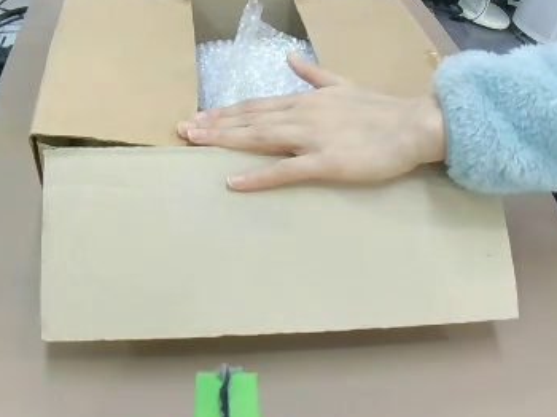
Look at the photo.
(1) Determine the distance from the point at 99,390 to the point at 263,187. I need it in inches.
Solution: About 6.8 inches.
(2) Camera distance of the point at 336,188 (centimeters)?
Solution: About 37.9 centimeters from the camera.
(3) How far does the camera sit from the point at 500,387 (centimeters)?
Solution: Maybe 40.5 centimeters.
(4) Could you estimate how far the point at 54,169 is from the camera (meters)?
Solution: The depth is 0.344 meters.
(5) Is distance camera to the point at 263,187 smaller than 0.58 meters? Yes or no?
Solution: yes
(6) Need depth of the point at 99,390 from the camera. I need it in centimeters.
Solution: Depth: 34.8 centimeters.
